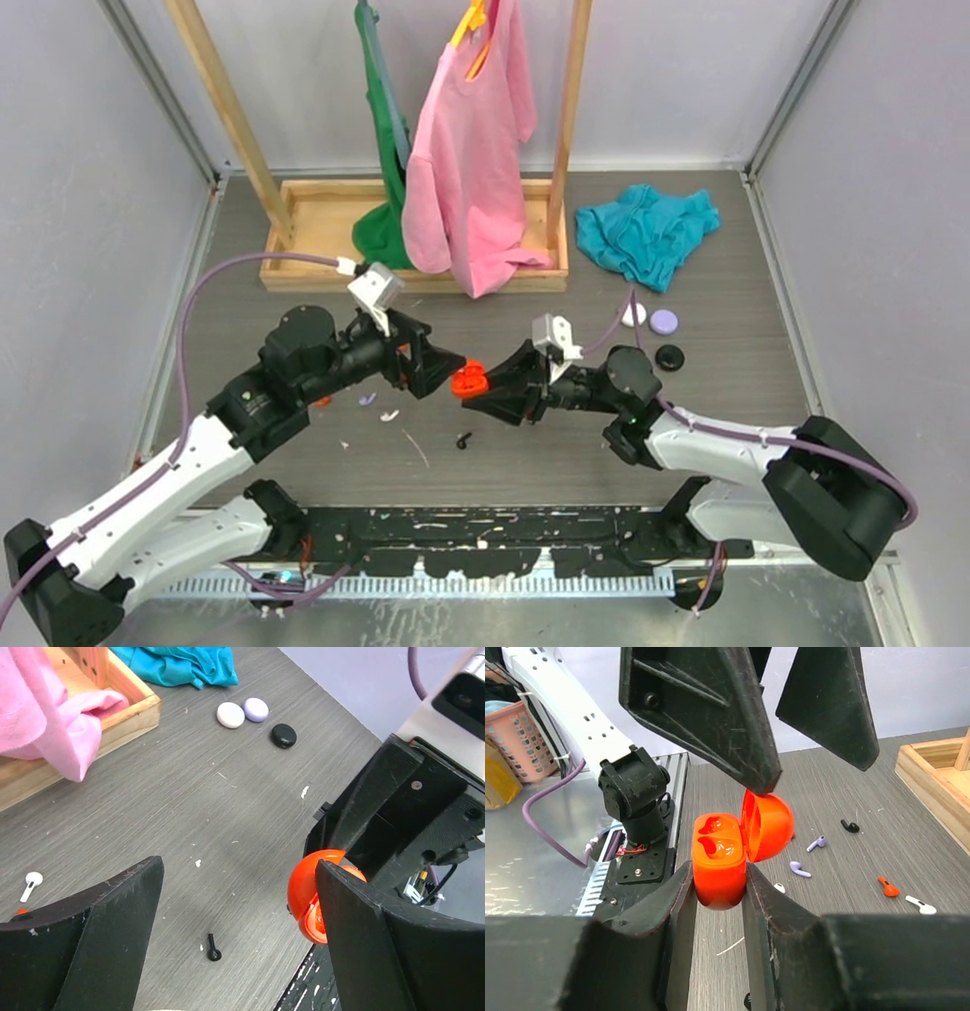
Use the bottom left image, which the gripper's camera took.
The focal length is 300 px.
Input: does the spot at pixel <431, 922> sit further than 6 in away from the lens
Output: no
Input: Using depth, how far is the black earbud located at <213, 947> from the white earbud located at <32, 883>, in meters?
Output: The vector from the black earbud located at <213, 947> to the white earbud located at <32, 883> has a length of 0.213 m.
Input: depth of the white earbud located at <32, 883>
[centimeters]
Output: From where the picture was taken, the white earbud located at <32, 883> is about 31.9 cm away.
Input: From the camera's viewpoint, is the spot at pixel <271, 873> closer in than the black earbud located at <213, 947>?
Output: no
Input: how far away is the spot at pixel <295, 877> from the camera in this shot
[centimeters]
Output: The estimated depth of the spot at pixel <295, 877> from the camera is 16.1 cm.
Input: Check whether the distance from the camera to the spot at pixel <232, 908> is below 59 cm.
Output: yes
